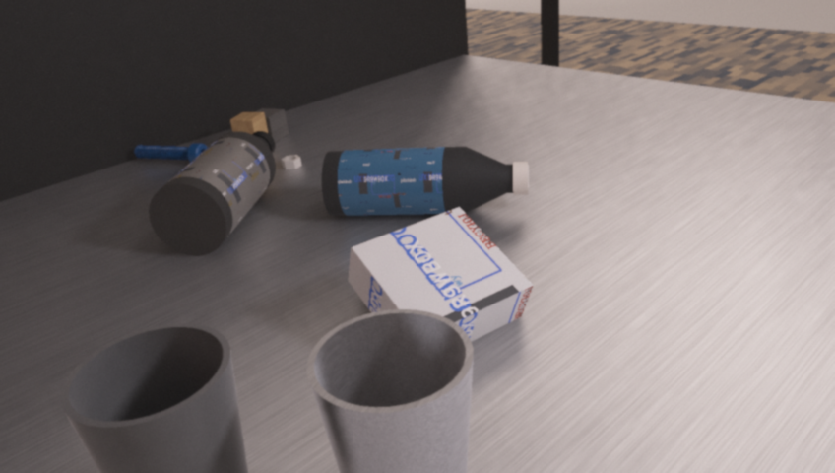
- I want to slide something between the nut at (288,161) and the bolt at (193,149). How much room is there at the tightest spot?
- About 10 cm
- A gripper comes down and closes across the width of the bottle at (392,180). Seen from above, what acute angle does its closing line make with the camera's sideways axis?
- About 79 deg
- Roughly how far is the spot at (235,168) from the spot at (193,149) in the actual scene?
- About 21 cm
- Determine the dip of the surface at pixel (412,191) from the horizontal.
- About 85 deg
